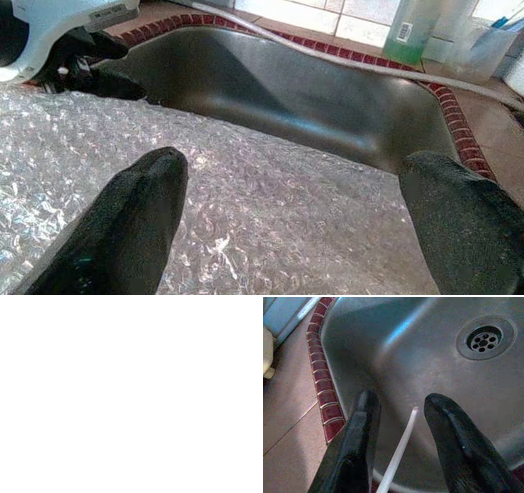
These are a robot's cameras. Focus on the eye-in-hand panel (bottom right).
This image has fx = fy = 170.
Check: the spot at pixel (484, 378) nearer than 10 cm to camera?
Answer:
no
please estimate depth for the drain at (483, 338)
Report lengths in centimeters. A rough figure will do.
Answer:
27 cm
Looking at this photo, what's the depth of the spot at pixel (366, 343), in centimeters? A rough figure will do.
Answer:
31 cm
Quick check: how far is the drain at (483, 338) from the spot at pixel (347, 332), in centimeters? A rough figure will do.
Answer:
23 cm
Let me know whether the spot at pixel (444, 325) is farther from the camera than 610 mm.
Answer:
no
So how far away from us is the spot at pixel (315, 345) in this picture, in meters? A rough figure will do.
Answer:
0.23 m
